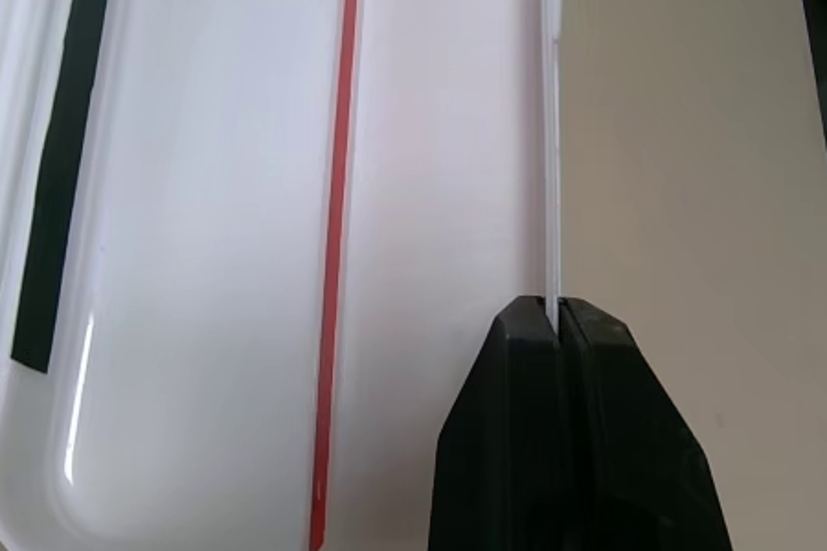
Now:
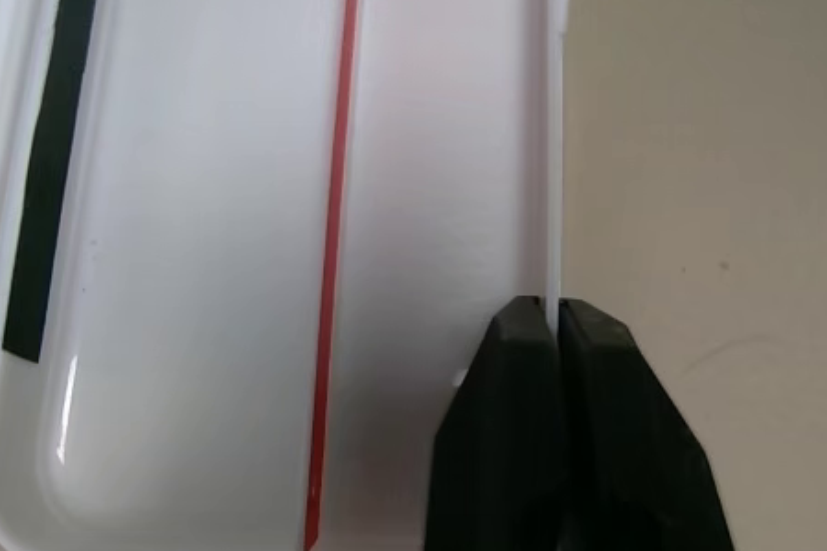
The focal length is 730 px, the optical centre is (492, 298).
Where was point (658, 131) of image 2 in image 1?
[659, 296]
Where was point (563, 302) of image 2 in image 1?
on the gripper
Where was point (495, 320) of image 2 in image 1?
on the gripper
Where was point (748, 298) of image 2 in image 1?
[746, 441]
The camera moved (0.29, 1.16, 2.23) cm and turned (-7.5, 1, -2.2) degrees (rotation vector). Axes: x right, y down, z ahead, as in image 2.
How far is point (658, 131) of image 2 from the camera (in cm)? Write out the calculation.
Match in image 1: (659, 296)
Lens distortion: small
Without the rotation = (659, 296) rotated by (7.5, -1, 2.2) degrees = (649, 206)
Parallax in y = 206 − 131 = 75 px
Pixels from centre = 206 − 298 = -92 px
Depth = (focal length × move down − pixels from centre × move ahead) ÷ parallax = (730 × 1.16 − (-92) × 2.23) ÷ 75 = (846.8 − (-205.16)) ÷ 75 = 1051.96 ÷ 75 = 14.0 cm
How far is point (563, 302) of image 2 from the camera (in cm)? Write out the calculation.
Match in image 1: it moves with the camera, so can't triangulate
Depth by eye ≈ 11.6 cm
